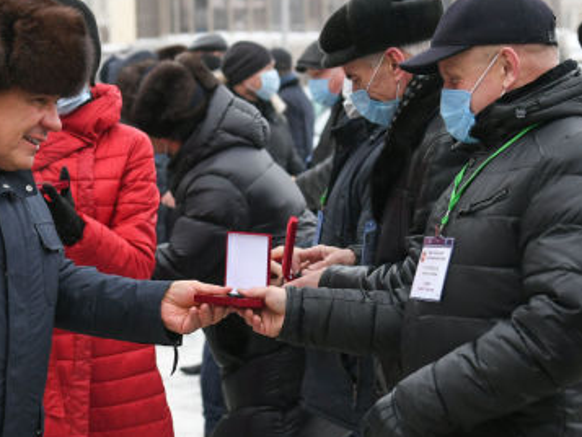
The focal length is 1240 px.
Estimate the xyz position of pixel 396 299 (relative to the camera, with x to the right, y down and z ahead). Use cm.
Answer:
(27, 21, 318)

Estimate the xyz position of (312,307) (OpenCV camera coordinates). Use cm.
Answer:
(5, 23, 317)

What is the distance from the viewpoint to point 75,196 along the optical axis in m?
3.70

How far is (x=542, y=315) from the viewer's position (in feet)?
8.49

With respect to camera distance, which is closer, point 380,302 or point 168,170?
point 380,302

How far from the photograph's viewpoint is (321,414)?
4.05 metres

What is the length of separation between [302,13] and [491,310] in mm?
75156

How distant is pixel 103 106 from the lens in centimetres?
371

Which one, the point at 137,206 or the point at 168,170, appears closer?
the point at 137,206

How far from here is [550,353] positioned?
8.50ft

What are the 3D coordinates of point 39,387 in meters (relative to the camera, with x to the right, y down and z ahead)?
(-0.55, 0.37, 2.70)

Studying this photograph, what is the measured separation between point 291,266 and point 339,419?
2.29 ft

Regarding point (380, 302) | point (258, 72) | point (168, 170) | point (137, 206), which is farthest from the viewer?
point (258, 72)

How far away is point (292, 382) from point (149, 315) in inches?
51.9

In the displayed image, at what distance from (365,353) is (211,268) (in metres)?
1.16

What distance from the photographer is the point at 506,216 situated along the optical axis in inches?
108

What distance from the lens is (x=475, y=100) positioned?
2.98 metres

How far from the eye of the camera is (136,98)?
14.4 ft

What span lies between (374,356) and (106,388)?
83 centimetres

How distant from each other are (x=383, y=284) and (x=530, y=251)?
73cm

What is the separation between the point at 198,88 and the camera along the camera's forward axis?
4357 mm

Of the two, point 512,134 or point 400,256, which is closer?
point 512,134

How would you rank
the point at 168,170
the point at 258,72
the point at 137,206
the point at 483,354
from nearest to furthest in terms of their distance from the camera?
the point at 483,354
the point at 137,206
the point at 168,170
the point at 258,72
